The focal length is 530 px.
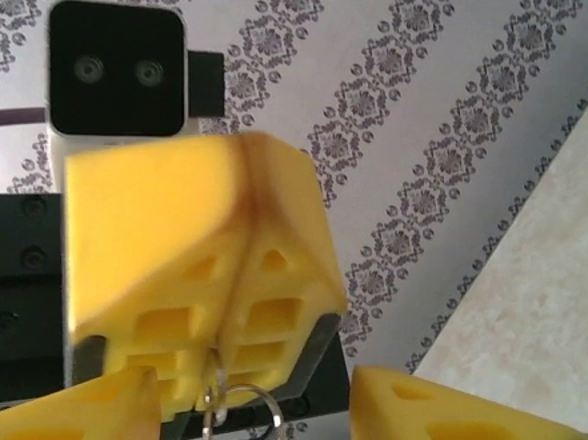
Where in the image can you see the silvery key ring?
[240,423]

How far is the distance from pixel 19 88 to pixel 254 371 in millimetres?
578

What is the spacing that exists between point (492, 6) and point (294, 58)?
25.2 centimetres

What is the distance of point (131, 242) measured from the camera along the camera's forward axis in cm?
8.0

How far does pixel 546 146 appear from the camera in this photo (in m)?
0.679

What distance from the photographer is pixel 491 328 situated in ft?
1.783

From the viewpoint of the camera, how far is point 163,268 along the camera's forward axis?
0.254 feet

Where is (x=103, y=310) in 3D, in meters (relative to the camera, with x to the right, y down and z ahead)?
(-0.029, 0.014, 0.080)

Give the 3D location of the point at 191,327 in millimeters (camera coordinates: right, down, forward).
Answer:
(-18, 19, 91)

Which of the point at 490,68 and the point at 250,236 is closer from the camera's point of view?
the point at 250,236

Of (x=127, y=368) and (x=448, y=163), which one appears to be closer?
(x=127, y=368)

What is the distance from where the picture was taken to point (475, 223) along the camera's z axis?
683 mm

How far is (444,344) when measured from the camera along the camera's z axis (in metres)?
0.598

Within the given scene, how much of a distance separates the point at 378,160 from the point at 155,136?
1.680ft

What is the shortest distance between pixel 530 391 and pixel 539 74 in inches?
15.65

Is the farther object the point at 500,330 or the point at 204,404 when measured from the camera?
the point at 500,330

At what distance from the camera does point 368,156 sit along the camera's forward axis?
25.59 inches

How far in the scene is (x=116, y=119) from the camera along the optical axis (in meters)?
0.158
